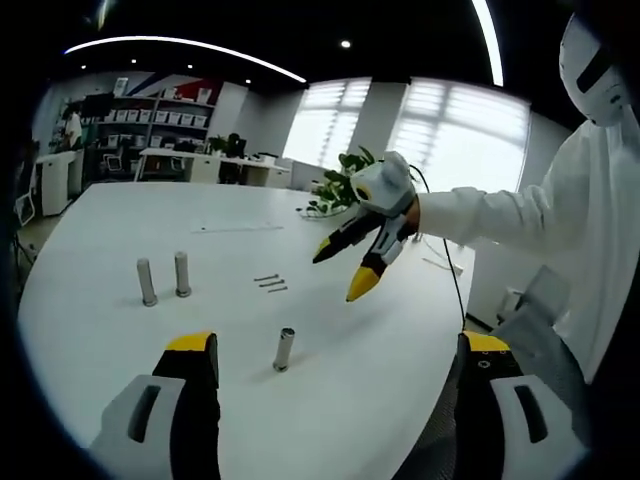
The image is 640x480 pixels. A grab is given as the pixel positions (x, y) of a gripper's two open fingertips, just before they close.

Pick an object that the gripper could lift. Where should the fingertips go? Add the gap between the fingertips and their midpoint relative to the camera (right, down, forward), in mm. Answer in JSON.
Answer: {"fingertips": [[169, 273], [194, 272]], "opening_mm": 41, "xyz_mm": [-218, 45, 244]}

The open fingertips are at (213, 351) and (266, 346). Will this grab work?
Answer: No

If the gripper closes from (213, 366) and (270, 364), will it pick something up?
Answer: No

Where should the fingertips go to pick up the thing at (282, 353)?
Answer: [[259, 338], [309, 360]]

